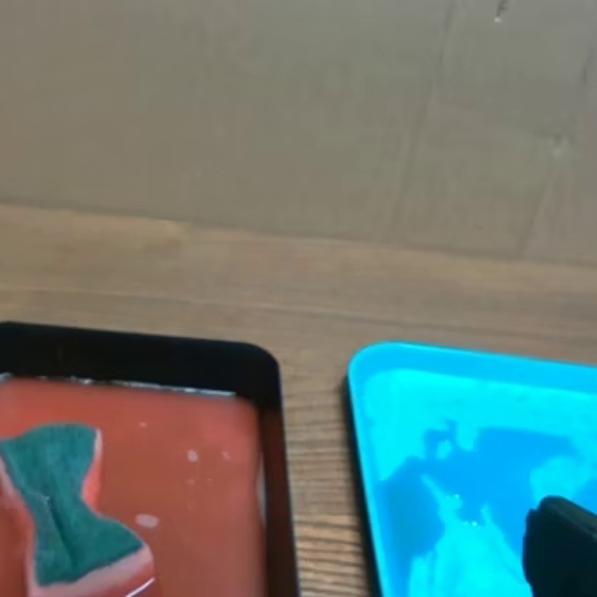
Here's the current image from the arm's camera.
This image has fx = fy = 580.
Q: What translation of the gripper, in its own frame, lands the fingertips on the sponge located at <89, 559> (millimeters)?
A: left: 64mm / down: 116mm / forward: 94mm
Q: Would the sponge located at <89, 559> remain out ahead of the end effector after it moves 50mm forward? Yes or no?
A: yes
